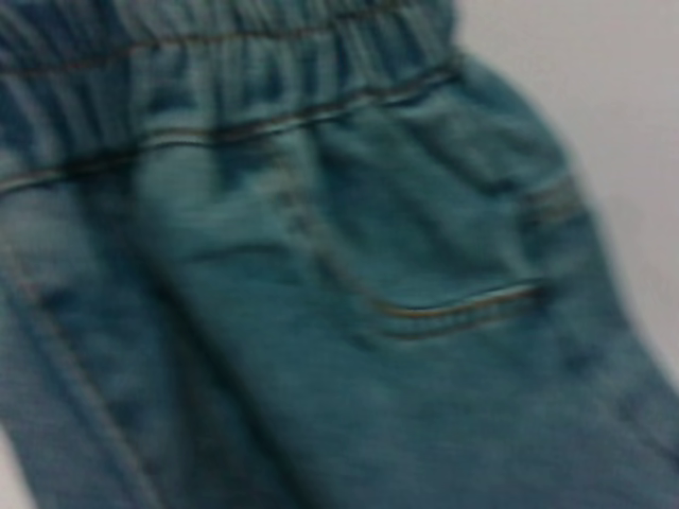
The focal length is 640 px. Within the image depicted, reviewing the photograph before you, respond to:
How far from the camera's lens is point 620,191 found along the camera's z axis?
0.316 m

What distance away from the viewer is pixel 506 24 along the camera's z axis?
0.325 metres

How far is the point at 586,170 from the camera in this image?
323mm

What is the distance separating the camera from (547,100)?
32.2 centimetres

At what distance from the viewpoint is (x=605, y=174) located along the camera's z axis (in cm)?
31.8

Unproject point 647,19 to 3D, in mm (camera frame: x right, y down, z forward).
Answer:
(131, -103, 281)

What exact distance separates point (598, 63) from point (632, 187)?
61 millimetres

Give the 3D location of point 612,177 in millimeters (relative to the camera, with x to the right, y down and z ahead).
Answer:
(130, -38, 316)

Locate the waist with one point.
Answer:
(211,117)

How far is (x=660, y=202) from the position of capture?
0.306 m

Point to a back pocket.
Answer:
(467,308)

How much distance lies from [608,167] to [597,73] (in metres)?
0.045

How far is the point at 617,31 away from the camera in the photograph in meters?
0.291

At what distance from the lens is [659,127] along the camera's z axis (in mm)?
293
